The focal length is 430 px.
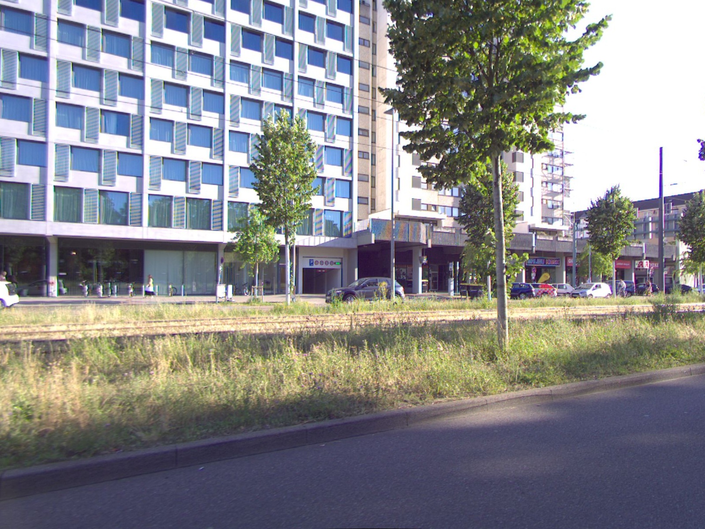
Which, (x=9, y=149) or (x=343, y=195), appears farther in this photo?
(x=343, y=195)

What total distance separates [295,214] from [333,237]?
78.1 feet

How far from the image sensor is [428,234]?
42927mm

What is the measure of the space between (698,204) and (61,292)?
150 ft

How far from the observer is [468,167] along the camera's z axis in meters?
6.94

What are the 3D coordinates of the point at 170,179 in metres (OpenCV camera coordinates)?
(-13.93, -6.28, 34.28)

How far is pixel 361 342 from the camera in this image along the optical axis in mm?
7546

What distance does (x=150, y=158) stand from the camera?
3370cm

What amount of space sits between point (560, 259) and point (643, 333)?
164ft

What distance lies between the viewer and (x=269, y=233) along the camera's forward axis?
30955 millimetres

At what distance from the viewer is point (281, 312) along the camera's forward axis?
14.9 metres

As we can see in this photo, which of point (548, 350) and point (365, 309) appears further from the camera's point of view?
point (365, 309)

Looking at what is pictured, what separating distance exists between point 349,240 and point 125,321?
2952 centimetres

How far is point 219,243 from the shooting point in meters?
36.5

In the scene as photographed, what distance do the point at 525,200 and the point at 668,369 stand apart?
203 feet

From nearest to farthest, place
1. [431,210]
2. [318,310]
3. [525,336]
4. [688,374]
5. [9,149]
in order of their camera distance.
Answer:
[688,374]
[525,336]
[318,310]
[9,149]
[431,210]

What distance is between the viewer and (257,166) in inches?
654

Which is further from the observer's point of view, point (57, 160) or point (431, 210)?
point (431, 210)

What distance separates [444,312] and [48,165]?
2978 centimetres

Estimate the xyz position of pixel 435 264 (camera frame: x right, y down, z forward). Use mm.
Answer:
(10288, 8, 53267)

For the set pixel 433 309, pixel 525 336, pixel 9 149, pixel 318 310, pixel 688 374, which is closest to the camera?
pixel 688 374

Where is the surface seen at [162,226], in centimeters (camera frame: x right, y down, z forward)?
(-1433, -275, 3383)

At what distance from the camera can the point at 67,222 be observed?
103 feet
